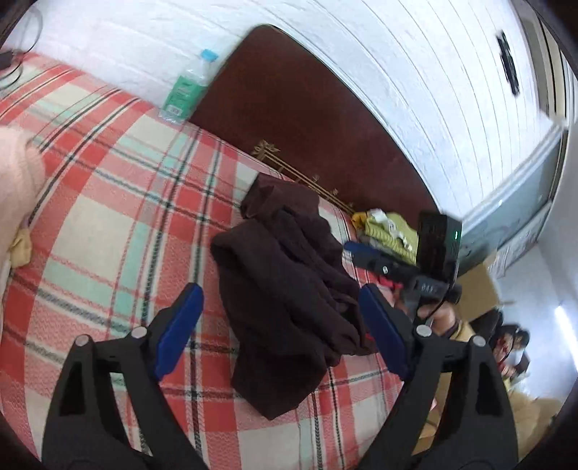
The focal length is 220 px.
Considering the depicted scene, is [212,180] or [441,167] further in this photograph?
[441,167]

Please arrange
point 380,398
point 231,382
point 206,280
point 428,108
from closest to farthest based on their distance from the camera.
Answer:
point 231,382, point 206,280, point 380,398, point 428,108

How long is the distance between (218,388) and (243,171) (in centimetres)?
35.6

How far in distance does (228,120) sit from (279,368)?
1.414 feet

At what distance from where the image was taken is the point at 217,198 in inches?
12.63

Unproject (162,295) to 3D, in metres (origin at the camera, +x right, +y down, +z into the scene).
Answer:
(-0.118, 0.062, 0.188)

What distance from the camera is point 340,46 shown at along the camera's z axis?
305 millimetres

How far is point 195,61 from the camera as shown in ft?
0.98

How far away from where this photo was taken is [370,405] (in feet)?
0.91

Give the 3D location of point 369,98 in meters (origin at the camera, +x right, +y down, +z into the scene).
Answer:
(0.184, -0.286, 0.388)

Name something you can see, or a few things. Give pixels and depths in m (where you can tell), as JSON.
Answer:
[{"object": "plaid bed", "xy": [119, 224], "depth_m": 0.192}, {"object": "brown garment", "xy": [289, 300]}, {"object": "headboard", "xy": [310, 134], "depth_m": 0.444}]

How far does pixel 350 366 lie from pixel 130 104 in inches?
24.11

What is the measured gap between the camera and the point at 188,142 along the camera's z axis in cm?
34.6

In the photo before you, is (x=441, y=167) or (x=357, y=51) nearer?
(x=357, y=51)

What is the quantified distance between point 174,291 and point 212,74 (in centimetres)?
38.1

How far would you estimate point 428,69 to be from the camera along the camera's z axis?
32.0cm

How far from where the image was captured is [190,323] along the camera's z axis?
9.0 centimetres

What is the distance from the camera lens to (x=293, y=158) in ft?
1.59
